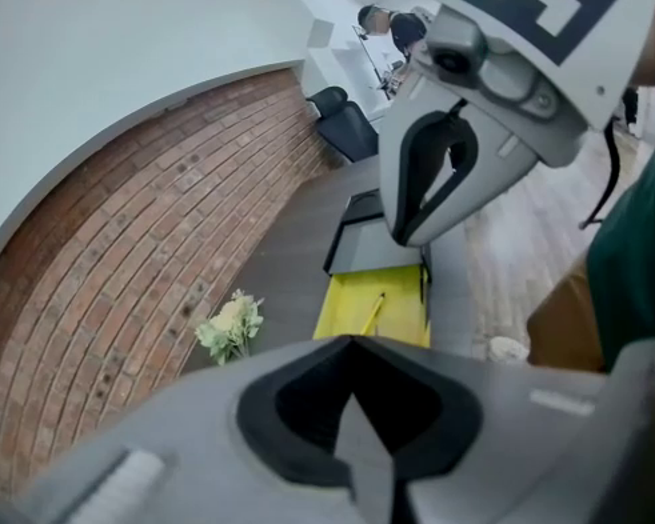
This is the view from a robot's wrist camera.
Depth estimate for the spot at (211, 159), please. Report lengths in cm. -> ~73.3cm
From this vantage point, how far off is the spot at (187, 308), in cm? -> ~66.7cm
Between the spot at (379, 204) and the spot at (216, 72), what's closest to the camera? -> the spot at (379, 204)
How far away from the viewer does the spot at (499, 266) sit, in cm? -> ~92.6cm
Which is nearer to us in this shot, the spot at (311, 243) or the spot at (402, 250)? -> the spot at (402, 250)
